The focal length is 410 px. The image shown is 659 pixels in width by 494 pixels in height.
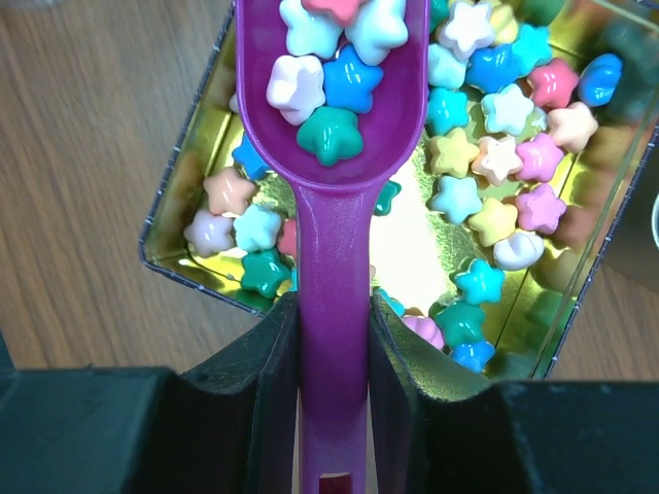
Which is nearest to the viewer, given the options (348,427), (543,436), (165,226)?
(543,436)

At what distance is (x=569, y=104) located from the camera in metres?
0.195

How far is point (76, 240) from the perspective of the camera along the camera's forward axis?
20.6 cm

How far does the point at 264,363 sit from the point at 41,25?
22.0 centimetres

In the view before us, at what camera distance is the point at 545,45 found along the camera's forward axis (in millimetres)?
186

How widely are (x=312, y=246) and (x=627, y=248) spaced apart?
157 millimetres

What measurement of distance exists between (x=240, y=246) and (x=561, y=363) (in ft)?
0.594

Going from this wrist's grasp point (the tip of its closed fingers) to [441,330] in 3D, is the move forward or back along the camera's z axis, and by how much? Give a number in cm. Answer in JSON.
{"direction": "forward", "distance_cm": 4.5}

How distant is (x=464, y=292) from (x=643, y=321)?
0.353 ft

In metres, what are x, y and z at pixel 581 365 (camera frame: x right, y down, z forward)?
(0.133, 0.061, 0.219)

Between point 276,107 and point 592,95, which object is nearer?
point 276,107

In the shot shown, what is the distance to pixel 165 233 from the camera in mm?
168

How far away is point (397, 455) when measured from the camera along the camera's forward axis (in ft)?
0.225

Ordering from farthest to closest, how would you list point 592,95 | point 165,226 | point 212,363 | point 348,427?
point 592,95 → point 165,226 → point 348,427 → point 212,363

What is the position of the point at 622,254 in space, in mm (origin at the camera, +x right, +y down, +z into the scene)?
(138, 1, 194)

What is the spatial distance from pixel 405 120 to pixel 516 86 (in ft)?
0.326

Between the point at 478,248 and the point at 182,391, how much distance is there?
0.606ft

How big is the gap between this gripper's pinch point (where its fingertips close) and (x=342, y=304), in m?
0.031

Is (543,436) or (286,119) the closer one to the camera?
(543,436)

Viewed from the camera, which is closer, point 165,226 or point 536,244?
point 165,226

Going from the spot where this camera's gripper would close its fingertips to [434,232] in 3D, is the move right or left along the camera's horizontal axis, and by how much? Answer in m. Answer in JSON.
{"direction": "right", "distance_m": 0.049}

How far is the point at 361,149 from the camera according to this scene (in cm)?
12.5

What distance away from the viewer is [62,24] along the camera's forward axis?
7.81 inches

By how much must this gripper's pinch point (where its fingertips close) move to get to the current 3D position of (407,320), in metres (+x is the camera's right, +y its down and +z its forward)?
(0.035, 0.014, 0.045)

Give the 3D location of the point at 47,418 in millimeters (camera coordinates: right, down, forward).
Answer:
(-23, 13, 32)

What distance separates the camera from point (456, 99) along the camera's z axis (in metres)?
0.188

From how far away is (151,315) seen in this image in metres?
0.210
